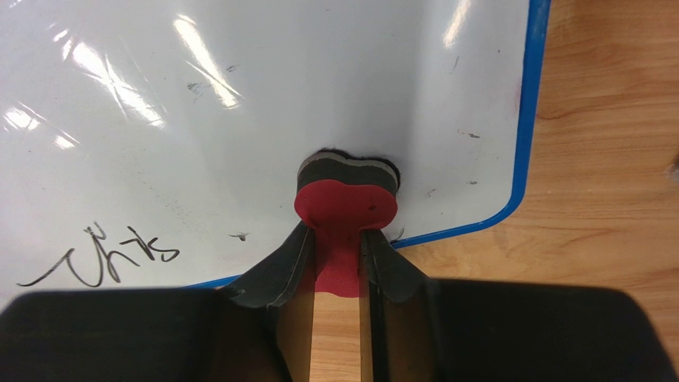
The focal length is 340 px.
- Give the depth of pixel 145,49 relative to the camera. No need to be exact.
- 4 inches
- Say which is more distant from the camera: the dark scribble at 99,258 or pixel 285,62.
A: pixel 285,62 B: the dark scribble at 99,258
- B
- Tell me how far into the scene pixel 331,190 sits, measured from the camera.
A: 5 inches B: 10 inches
- A
- For this image, determine the depth of pixel 418,134.
A: 5 inches B: 3 inches
- A
- How much distance separates the camera from pixel 309,286?
A: 5 inches B: 7 inches
- A
- Guess how far pixel 429,176 is from the lens.
A: 12 inches B: 6 inches C: 23 inches
- B
- Say whether pixel 454,101 is located less than 2 inches from the camera that shot this.
A: Yes B: No
- B
